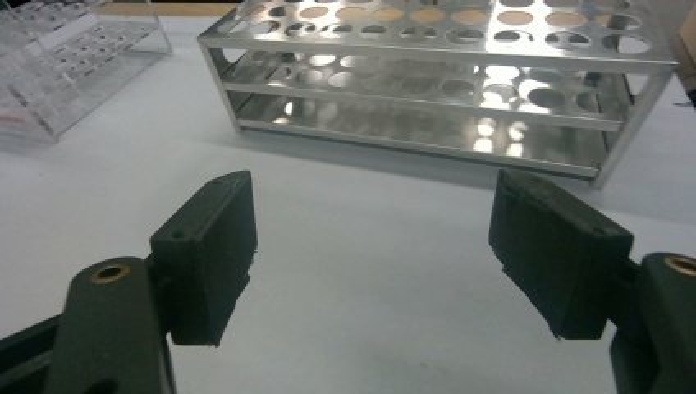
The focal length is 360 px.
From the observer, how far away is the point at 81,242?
0.210 m

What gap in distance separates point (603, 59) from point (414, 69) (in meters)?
0.087

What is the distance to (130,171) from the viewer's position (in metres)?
0.251

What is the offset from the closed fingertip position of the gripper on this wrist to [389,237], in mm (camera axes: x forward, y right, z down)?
(78, 14, 13)

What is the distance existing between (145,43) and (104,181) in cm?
20.5

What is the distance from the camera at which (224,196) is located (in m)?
0.086

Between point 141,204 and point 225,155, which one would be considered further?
point 225,155

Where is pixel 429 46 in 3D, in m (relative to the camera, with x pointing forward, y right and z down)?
(0.176, 0.041, -0.075)

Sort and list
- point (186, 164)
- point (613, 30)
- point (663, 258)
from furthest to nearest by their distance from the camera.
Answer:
point (186, 164) > point (613, 30) > point (663, 258)

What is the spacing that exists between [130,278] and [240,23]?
20.2cm

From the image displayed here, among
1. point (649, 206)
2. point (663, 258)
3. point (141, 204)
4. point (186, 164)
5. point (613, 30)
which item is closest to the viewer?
point (663, 258)

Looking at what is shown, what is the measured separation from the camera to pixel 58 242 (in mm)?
212

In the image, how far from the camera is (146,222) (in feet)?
0.707

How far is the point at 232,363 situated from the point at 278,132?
164mm

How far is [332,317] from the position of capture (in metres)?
0.163

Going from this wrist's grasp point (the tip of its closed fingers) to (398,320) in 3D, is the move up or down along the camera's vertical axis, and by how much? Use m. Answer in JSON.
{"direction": "down", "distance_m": 0.047}

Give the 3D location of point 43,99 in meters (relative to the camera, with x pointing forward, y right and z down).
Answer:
(0.274, -0.235, -0.077)

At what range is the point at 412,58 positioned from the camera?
0.182 m

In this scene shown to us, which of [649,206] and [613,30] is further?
[649,206]

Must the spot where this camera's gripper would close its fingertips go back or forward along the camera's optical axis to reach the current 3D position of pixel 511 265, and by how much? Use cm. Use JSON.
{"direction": "back", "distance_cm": 2.0}

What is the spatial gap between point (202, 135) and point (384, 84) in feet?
0.493

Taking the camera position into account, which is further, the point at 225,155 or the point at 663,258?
the point at 225,155

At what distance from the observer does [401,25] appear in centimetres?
19.4

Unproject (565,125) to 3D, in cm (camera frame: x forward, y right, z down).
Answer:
(17.8, 11.0, -3.6)

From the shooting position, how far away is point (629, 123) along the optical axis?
16.6 centimetres

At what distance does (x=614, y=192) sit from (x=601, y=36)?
0.083m

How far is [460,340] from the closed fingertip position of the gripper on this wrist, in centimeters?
7.5
